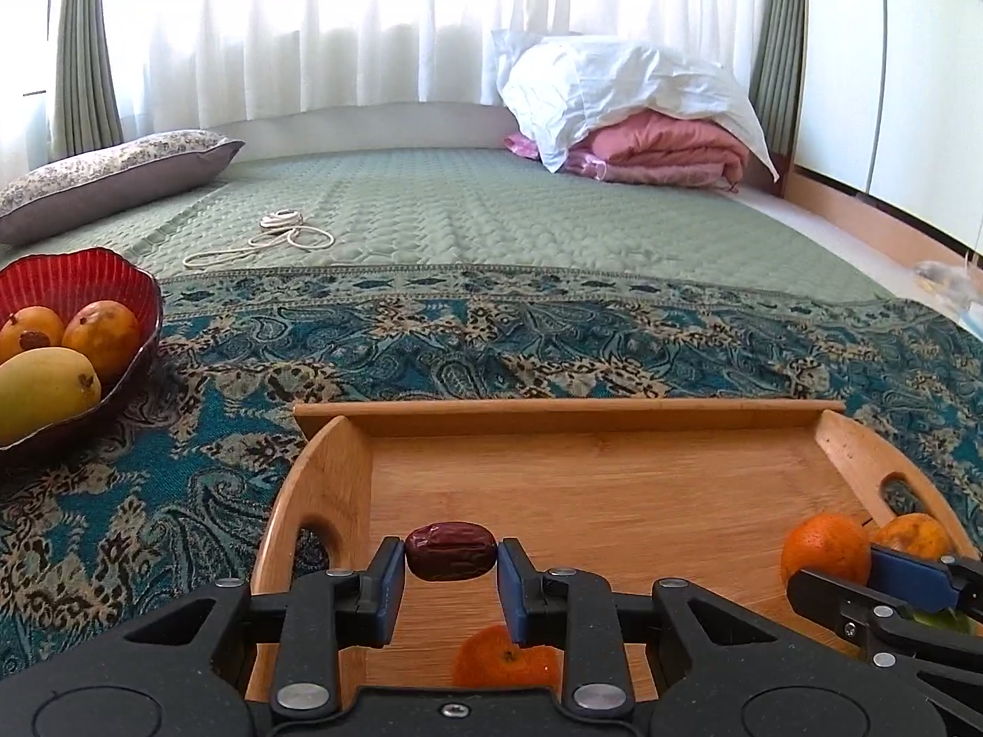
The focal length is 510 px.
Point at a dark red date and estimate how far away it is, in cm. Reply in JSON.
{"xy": [451, 550], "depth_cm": 15.0}
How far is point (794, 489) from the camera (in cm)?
25.3
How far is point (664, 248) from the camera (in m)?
0.651
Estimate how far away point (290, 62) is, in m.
1.138
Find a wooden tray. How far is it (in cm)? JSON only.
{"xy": [566, 411], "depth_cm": 27.7}
